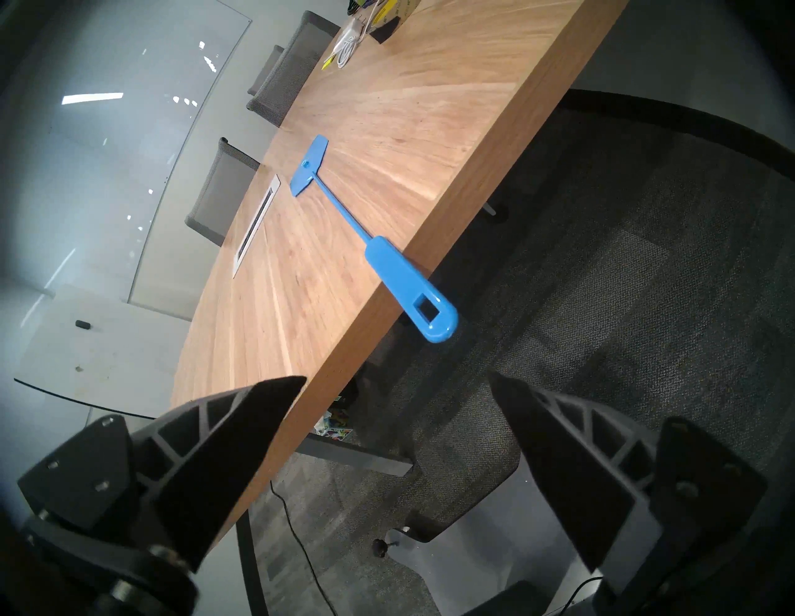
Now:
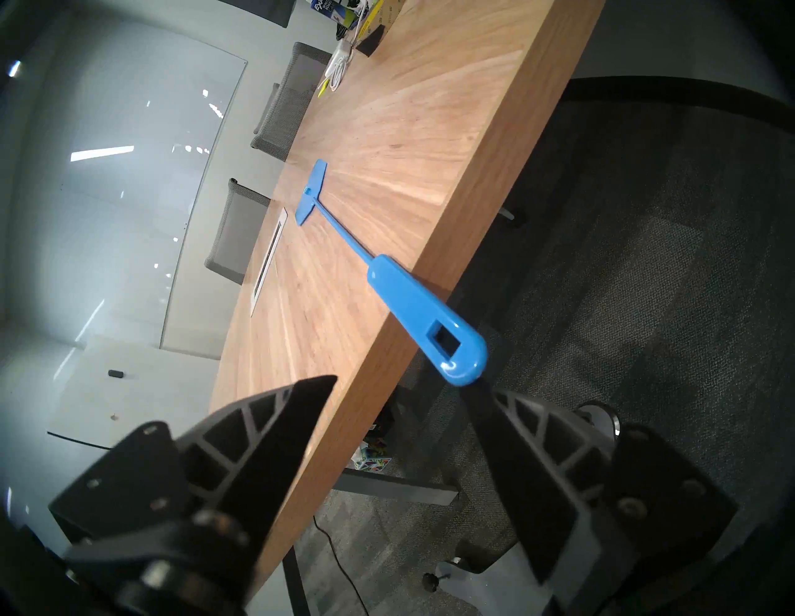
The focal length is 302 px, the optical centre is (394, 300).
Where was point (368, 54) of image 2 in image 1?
[380, 41]
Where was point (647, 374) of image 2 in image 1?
[597, 373]
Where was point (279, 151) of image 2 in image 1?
[274, 116]
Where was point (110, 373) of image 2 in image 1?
[77, 323]
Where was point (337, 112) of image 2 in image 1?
[342, 91]
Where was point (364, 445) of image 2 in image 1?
[328, 415]
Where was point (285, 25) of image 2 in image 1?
out of view
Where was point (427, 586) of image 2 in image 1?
[376, 552]
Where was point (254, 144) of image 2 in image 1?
[250, 106]
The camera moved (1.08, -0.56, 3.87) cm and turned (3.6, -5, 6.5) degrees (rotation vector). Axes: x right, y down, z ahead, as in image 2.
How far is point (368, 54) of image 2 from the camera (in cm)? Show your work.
Match in image 1: (380, 41)
Lens distortion: too large to triangulate
Depth by eye ~ 41.8 cm
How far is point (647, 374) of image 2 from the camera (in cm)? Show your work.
Match in image 1: (597, 373)
Lens distortion: too large to triangulate
Depth by eye ~ 61.2 cm
